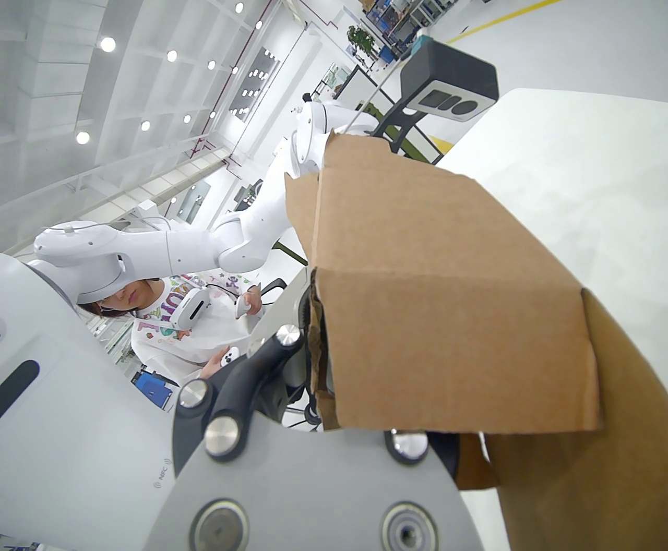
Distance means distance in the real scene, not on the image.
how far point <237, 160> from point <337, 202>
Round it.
Around 670 centimetres, point to point.
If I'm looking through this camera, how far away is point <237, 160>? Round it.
It's roughly 596 centimetres from the lens.
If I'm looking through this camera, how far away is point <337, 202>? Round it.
That's 10 centimetres.
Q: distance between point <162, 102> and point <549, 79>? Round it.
That's roughly 593 centimetres.
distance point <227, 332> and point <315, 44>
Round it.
That's roughly 589 centimetres.
